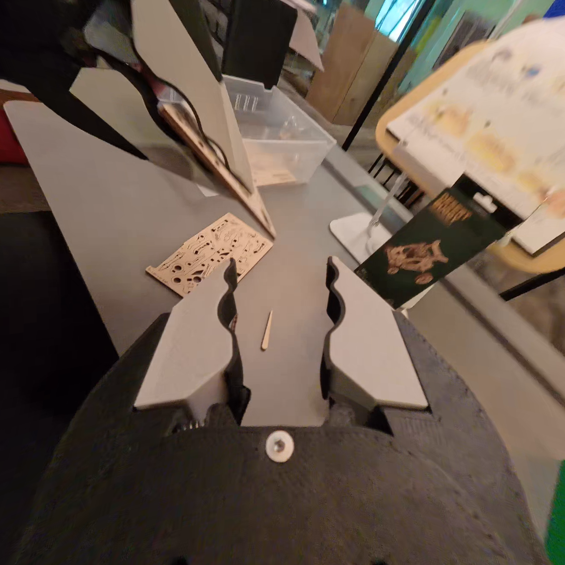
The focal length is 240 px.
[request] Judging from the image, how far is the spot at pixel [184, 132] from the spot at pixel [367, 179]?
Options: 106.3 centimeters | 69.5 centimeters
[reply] 69.5 centimeters
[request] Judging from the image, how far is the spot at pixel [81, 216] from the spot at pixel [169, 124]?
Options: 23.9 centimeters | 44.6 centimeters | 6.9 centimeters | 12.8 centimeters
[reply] 23.9 centimeters
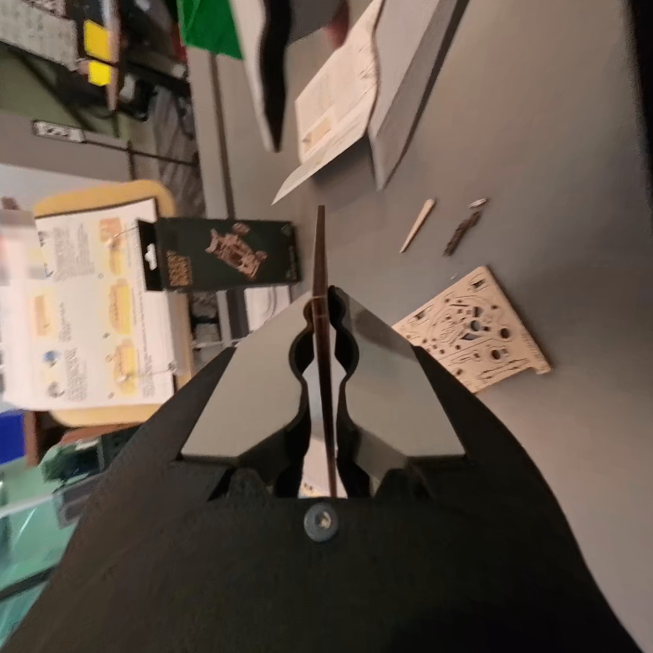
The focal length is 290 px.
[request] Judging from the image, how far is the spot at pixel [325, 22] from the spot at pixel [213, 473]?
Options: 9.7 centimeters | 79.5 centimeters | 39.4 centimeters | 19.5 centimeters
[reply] 19.5 centimeters
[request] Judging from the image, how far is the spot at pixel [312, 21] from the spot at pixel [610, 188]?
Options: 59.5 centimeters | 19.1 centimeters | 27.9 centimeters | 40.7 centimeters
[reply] 19.1 centimeters
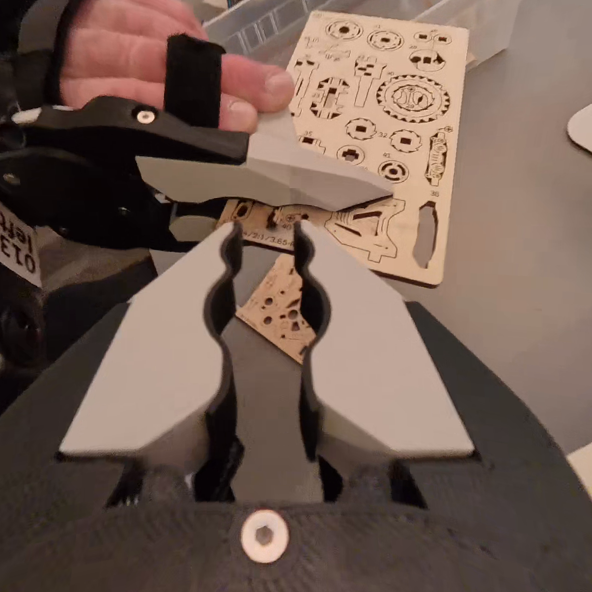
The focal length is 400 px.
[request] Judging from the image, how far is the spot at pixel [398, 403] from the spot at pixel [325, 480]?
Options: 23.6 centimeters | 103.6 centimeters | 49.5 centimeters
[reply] 23.6 centimeters
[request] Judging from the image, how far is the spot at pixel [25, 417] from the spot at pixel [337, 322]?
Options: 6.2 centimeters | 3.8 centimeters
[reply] 6.2 centimeters
